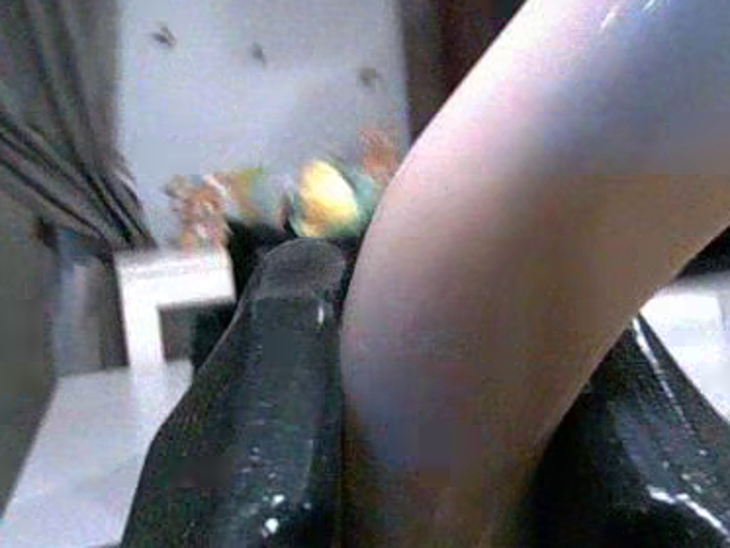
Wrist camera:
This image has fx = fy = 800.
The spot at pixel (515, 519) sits 71 millimetres from the camera.
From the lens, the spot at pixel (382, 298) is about 65 millimetres away.
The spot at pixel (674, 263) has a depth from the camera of 62 millimetres.
